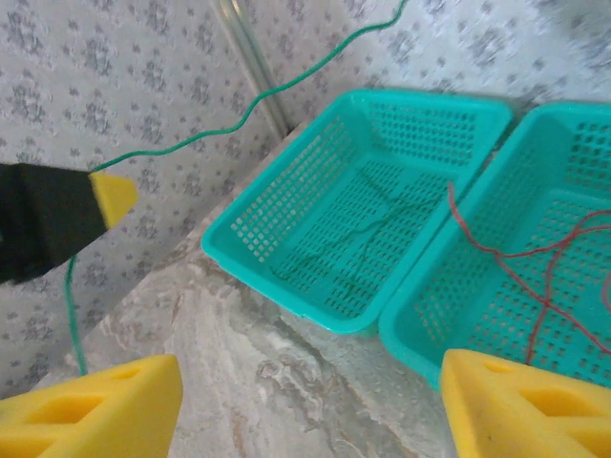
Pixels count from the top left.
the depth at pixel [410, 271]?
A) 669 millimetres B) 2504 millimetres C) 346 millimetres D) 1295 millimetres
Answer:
C
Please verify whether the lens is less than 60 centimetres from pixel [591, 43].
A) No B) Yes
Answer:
B
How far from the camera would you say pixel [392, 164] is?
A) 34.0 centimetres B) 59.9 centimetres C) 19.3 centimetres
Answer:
B
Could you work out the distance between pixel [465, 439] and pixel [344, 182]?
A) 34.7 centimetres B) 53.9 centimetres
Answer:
B
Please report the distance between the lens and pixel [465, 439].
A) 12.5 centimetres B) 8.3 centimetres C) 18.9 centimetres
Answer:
B
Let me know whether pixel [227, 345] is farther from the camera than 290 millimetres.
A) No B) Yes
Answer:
B
